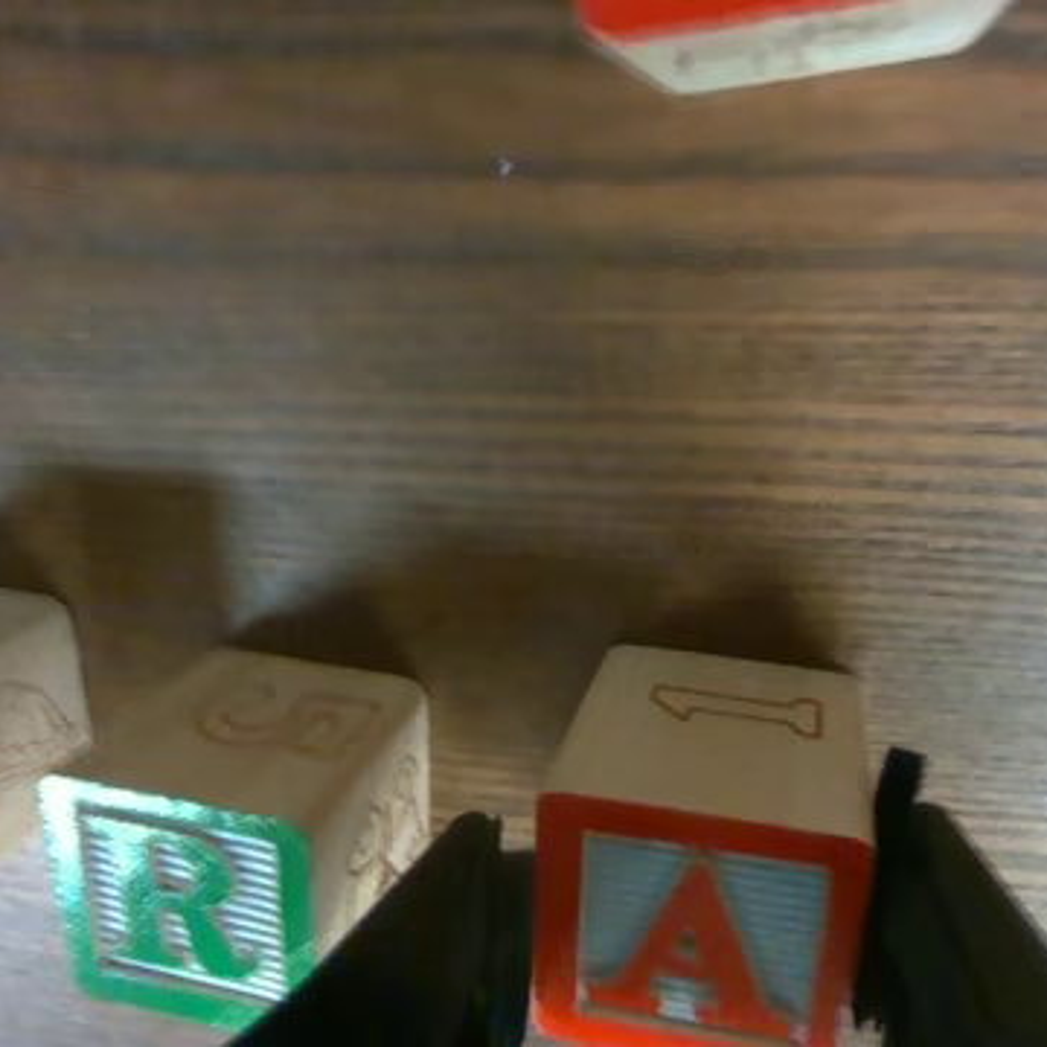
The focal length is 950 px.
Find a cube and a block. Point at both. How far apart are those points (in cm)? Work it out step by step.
Cube: pixel (237, 812), depth ≈ 9.3 cm
Block: pixel (702, 801), depth ≈ 8.3 cm
Gap across the image ≈ 4.6 cm
Depth gap = 9.3 − 8.3 = 1.0 cm
Total distance = √(gap across the image² + depth gap²) = √(4.6² + 1.0²) = 4.7 cm
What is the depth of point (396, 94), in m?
0.10
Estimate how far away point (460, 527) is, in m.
0.11
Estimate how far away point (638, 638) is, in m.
0.11
